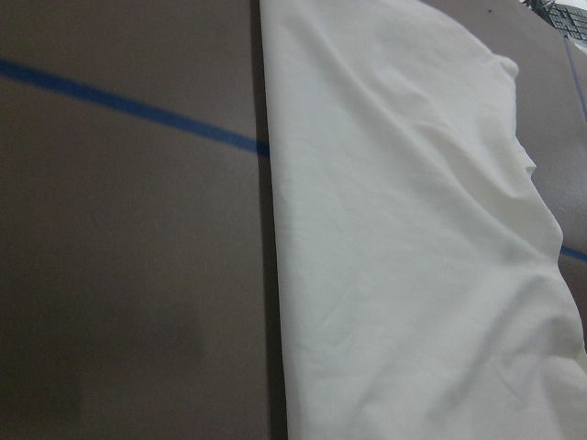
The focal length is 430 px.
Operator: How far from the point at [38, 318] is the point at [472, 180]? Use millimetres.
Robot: 345 mm
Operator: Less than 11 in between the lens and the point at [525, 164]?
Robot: No
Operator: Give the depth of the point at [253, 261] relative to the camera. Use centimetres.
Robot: 24.3 cm
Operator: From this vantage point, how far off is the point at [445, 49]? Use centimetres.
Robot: 42.9 cm
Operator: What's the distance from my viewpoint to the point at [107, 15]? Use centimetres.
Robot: 24.3 cm
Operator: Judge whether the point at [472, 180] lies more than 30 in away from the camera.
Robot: No
